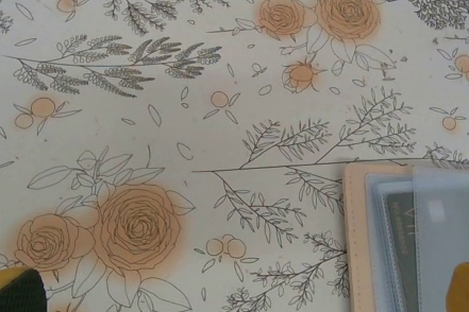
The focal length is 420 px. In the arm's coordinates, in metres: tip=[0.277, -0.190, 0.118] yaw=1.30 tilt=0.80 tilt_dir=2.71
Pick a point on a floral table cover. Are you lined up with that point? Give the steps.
Floral table cover: at (151, 62)
Going straight down, the gripper lands at: (208, 283)
Gap right in the image ≈ -0.033 m
Gap up in the image ≈ 0.113 m
Image right, in the arm's axes = (cos(yaw), sin(yaw)) = (cos(1.30), sin(1.30)) = (0.267, 0.964)
Image up, in the arm's axes = (-sin(yaw), cos(yaw)) = (-0.964, 0.267)
Move = gap right * image right + gap up * image up = -0.033 * (0.267, 0.964) + 0.113 * (-0.964, 0.267) = (-0.118, -0.002) m
New position = tip + move = (0.277, -0.190) + (-0.118, -0.002) = (0.159, -0.192) m
Length of the move = sqrt((-0.118)^2 + (-0.002)^2) = 0.118 m
Lined up (within 0.02 m)? 0.118 >= 0.02, so no
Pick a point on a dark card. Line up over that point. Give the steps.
Dark card: at (400, 204)
Going straight down, the gripper lands at: (208, 283)
Gap right in the image ≈ 0.097 m
Gap up in the image ≈ 0.037 m
Image right, in the arm's axes = (cos(yaw), sin(yaw)) = (cos(1.30), sin(1.30)) = (0.267, 0.964)
Image up, in the arm's axes = (-sin(yaw), cos(yaw)) = (-0.964, 0.267)
Move = gap right * image right + gap up * image up = 0.097 * (0.267, 0.964) + 0.037 * (-0.964, 0.267) = (-0.010, 0.103) m
New position = tip + move = (0.277, -0.190) + (-0.010, 0.103) = (0.267, -0.087) m
Length of the move = sqrt((-0.010)^2 + 0.103^2) = 0.103 m
Lined up before moving (within 0.02 m)? 0.103 >= 0.02, so no
